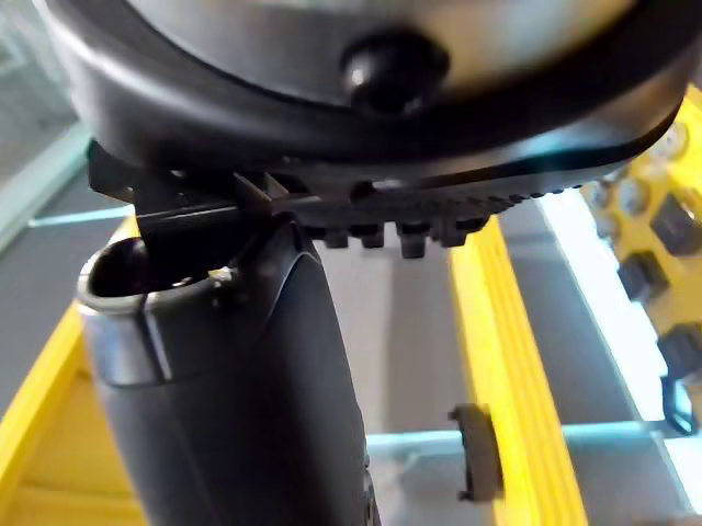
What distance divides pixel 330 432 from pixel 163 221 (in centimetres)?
5.6

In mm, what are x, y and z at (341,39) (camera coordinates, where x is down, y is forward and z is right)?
(-32, 46, -2)

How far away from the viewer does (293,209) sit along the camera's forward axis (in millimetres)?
77

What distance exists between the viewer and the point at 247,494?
0.061 metres

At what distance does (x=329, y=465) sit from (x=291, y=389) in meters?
0.023

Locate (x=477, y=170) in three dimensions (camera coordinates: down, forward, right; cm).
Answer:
(-1.8, 6.3, 2.3)

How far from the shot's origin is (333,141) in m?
0.054

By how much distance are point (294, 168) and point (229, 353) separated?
0.033m

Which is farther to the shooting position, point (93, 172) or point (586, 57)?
point (93, 172)

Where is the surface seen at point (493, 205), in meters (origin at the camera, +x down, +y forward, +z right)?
(-0.015, 0.079, 0.032)

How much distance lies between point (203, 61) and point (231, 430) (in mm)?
59

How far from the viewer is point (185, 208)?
65 millimetres

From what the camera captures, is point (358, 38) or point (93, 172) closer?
point (358, 38)

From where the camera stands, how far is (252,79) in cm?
5.1

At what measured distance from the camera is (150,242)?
0.217ft

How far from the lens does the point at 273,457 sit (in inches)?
2.43

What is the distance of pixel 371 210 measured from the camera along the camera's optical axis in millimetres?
81

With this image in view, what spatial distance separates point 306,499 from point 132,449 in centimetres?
3.5

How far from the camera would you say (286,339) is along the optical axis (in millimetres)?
62

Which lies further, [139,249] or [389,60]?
[139,249]

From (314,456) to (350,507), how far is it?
0.090 ft
